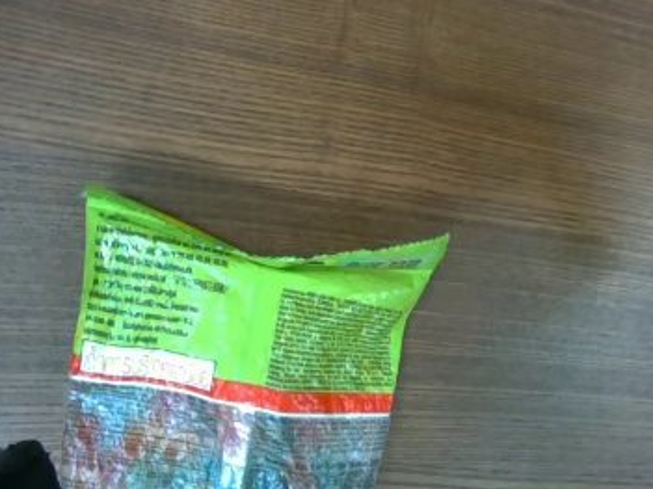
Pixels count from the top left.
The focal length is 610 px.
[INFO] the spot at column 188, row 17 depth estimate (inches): 9.9
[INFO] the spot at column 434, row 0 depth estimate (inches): 10.8
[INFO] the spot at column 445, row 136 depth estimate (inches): 10.9
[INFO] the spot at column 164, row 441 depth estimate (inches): 9.2
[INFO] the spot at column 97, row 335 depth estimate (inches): 9.1
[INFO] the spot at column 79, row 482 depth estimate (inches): 9.1
